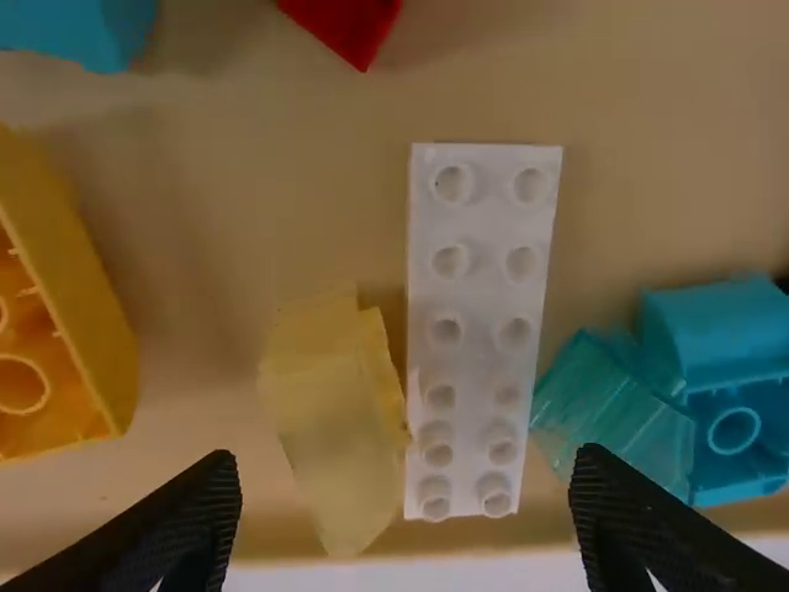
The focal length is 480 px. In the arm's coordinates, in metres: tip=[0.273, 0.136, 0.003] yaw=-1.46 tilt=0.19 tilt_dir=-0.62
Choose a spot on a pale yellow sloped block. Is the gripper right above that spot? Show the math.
Pale yellow sloped block: at (332, 427)
Spot straight below the gripper: (393, 408)
Gap right in the image ≈ -0.015 m
Gap up in the image ≈ 0.014 m (measured parallel to the ground, though from here the point appears below the landing spot)
Image right, in the arm's axes = (cos(yaw), sin(yaw)) = (cos(-1.46), sin(-1.46)) = (0.111, -0.994)
Image up, in the arm's axes = (-sin(yaw), cos(yaw)) = (0.994, 0.111)
Move = gap right * image right + gap up * image up = -0.015 * (0.111, -0.994) + 0.014 * (0.994, 0.111) = (0.012, 0.016) m
New position = tip + move = (0.273, 0.136) + (0.012, 0.016) = (0.285, 0.152) m
Distance to move = sqrt(0.012^2 + 0.016^2) = 0.02000 m
Lined up (within 0.02 m)? 0.02000 >= 0.02, so no
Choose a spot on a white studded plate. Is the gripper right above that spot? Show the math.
White studded plate: at (474, 321)
Spot straight below the gripper: (393, 408)
Gap right in the image ≈ 0.019 m
Gap up in the image ≈ 0.022 m
Image right, in the arm's axes = (cos(yaw), sin(yaw)) = (cos(-1.46), sin(-1.46)) = (0.111, -0.994)
Image up, in the arm's axes = (-sin(yaw), cos(yaw)) = (0.994, 0.111)
Move = gap right * image right + gap up * image up = 0.019 * (0.111, -0.994) + 0.022 * (0.994, 0.111) = (0.024, -0.016) m
New position = tip + move = (0.273, 0.136) + (0.024, -0.016) = (0.297, 0.120) m
Distance to move = sqrt(0.024^2 + (-0.016)^2) = 0.029 m
Lined up (within 0.02 m)? 0.029 >= 0.02, so no
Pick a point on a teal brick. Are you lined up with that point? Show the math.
Teal brick: at (723, 327)
Spot straight below the gripper: (393, 408)
Gap right in the image ≈ 0.077 m
Gap up in the image ≈ 0.021 m
Image right, in the arm's axes = (cos(yaw), sin(yaw)) = (cos(-1.46), sin(-1.46)) = (0.111, -0.994)
Image up, in the arm's axes = (-sin(yaw), cos(yaw)) = (0.994, 0.111)
Move = gap right * image right + gap up * image up = 0.077 * (0.111, -0.994) + 0.021 * (0.994, 0.111) = (0.029, -0.074) m
New position = tip + move = (0.273, 0.136) + (0.029, -0.074) = (0.302, 0.062) m
Distance to move = sqrt(0.029^2 + (-0.074)^2) = 0.079 m
Lined up (within 0.02 m)? 0.079 >= 0.02, so no
